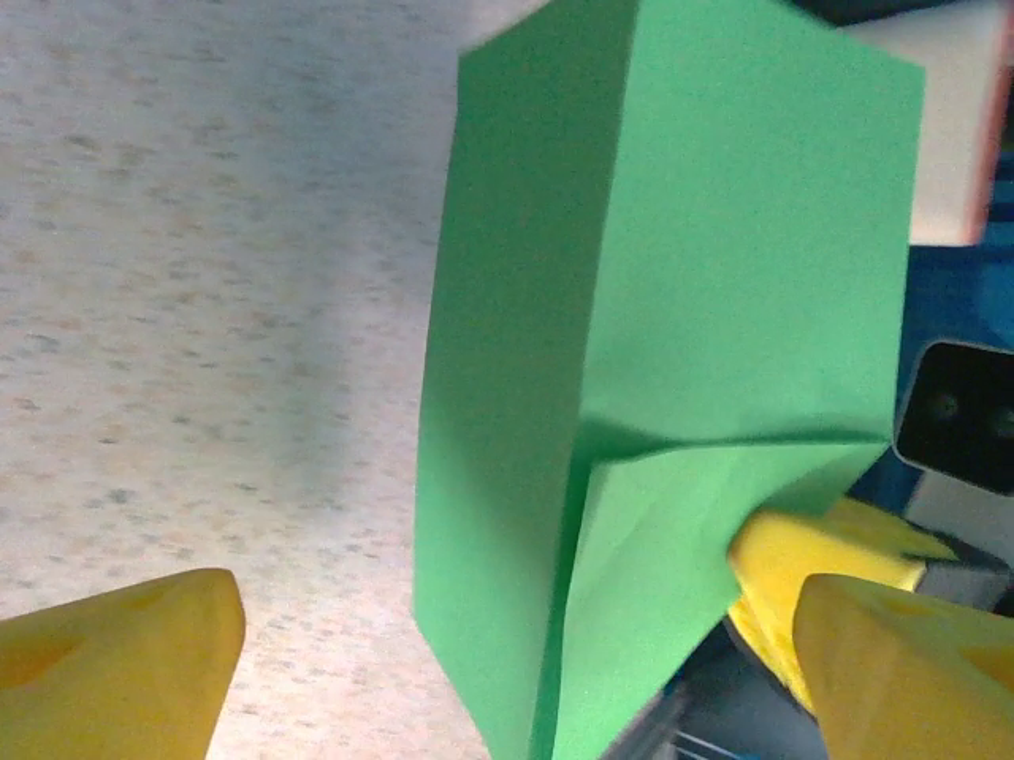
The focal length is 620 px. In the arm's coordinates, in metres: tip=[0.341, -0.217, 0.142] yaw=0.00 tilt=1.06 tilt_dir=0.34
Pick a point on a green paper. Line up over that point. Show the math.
Green paper: pixel (670, 284)
Where the gripper would land: (90, 461)
Error right in the picture ≈ 0.054 m
Error up in the picture ≈ 0.047 m
Picture right, in the arm's axes = (cos(yaw), sin(yaw)) = (cos(0.00), sin(0.00)) = (1.000, 0.000)
Picture up, in the arm's axes = (-sin(yaw), cos(yaw)) = (0.000, 1.000)
Move = error right × picture right + error up × picture up = 0.054 × (1.000, 0.000) + 0.047 × (0.000, 1.000) = (0.054, 0.047) m
Target = tip + move = (0.341, -0.217) + (0.054, 0.047) = (0.395, -0.170) m
Length of the move = √(0.054² + 0.047²) = 0.072 m
Lined up already (within 0.02 m)? 0.072 ≥ 0.02, so no
